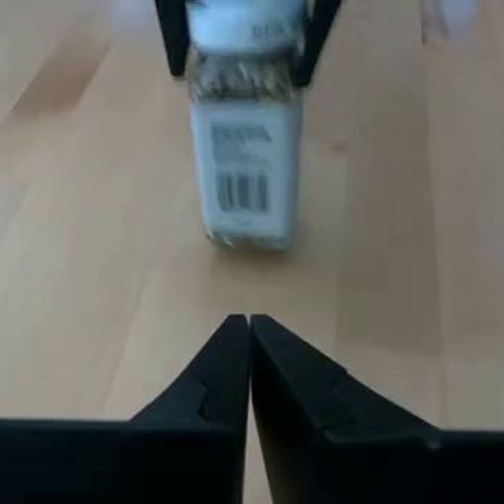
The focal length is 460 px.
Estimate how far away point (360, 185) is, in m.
0.255
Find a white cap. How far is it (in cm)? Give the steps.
Pixel: (235, 25)
Edge pixels: (189, 25), (303, 25)
Apparent span = 303 - 189 = 114 px
Real span ≈ 3.9 cm
Depth = focal length * real span / apparent span = 460 * 3.9 / 114 = 15.7 cm
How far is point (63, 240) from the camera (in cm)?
25.5
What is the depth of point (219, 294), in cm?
22.5
